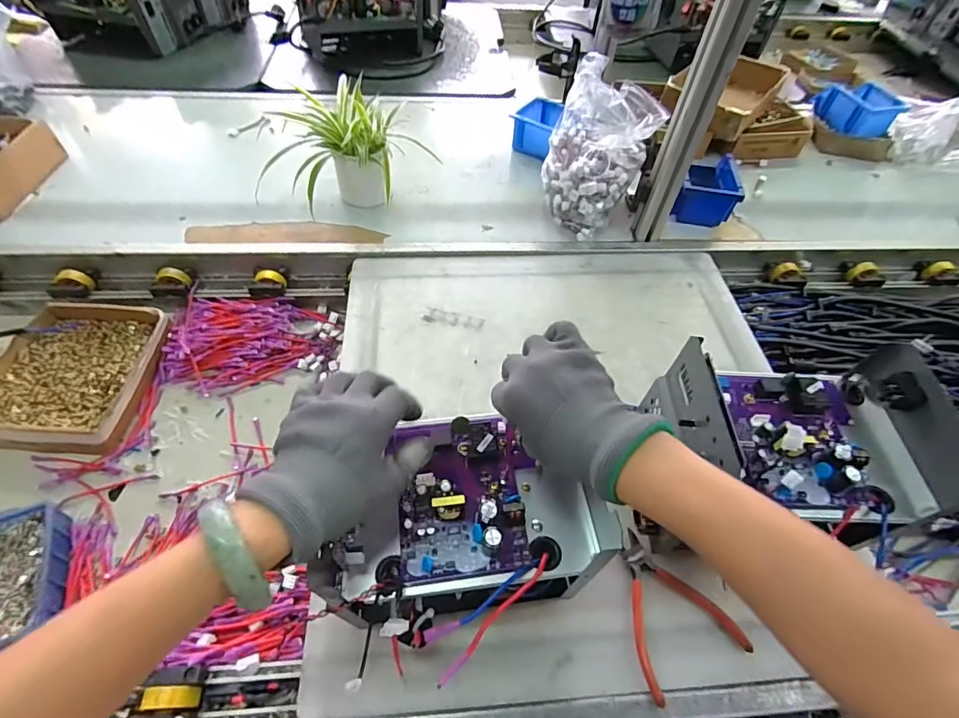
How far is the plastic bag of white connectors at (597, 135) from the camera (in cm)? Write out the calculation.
Edges: (632, 83), (557, 223)
Physical size across the view ≈ 25.8 cm
Apparent size = √((632 - 557)² + (223 - 83)²) = 159 px
Focal length ≈ 470 px
Depth = focal length × physical size / apparent size = 470 × 25.8 / 159 = 76.3 cm
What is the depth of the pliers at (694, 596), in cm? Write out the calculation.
Edges: (628, 529), (664, 707)
Physical size across the view ≈ 18.2 cm
Apparent size = √((664 - 628)² + (707 - 529)²) = 182 px
Depth = focal length × physical size / apparent size = 470 × 18.2 / 182 = 47.0 cm
